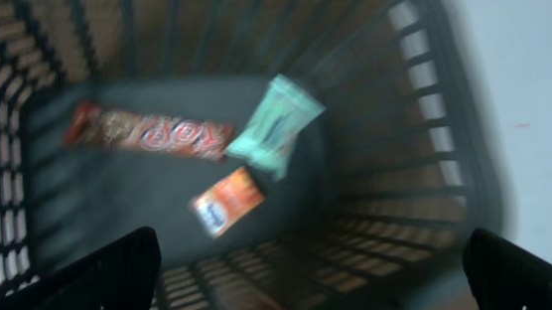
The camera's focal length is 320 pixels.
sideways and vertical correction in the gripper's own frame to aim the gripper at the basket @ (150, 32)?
Left 154 mm, then up 22 mm.
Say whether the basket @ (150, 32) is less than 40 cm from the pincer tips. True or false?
True.
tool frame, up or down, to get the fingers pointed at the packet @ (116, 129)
Down.
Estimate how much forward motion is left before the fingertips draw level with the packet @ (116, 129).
~255 mm.
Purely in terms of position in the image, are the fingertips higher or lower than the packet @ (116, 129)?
Lower.
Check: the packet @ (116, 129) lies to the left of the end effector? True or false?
True.
